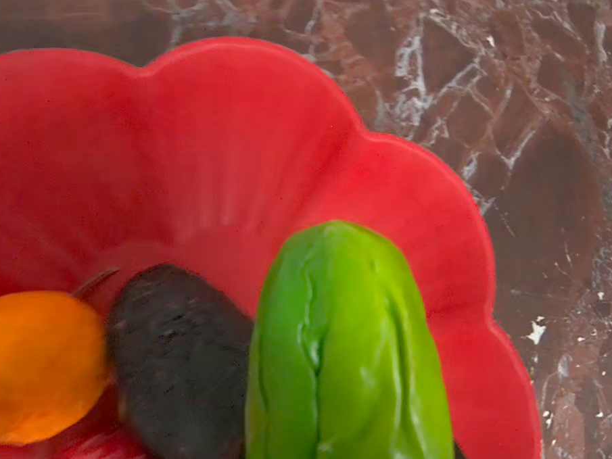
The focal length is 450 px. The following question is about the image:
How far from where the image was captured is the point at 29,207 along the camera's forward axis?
0.17 meters

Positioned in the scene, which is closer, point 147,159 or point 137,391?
point 137,391

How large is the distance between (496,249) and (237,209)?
142 mm

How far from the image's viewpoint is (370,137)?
0.18 m

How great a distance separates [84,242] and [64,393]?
58 mm

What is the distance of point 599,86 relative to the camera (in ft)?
0.94

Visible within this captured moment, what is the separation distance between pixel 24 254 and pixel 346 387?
157 millimetres

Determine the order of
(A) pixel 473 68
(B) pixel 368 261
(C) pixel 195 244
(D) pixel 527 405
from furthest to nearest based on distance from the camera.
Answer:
(A) pixel 473 68 > (C) pixel 195 244 > (D) pixel 527 405 > (B) pixel 368 261

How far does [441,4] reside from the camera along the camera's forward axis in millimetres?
268

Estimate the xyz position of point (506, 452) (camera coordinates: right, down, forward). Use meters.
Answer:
(0.081, 0.083, 0.180)

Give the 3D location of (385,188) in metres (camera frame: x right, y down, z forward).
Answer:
(0.035, -0.017, 0.196)

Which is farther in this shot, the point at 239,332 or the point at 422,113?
the point at 422,113

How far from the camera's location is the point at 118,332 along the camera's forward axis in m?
0.16

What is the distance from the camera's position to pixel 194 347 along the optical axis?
0.16m

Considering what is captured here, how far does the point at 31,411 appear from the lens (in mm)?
154

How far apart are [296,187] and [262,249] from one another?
3.2 cm

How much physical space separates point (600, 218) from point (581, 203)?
0.052 feet

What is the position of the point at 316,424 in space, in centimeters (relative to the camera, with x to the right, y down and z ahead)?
(0.2, 2.8, 7.2)

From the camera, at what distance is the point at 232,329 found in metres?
0.16

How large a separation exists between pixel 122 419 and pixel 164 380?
0.02 metres

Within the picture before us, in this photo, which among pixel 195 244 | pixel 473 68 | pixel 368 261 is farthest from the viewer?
pixel 473 68

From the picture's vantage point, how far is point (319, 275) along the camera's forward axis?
7.2 cm

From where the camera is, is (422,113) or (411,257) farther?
(422,113)
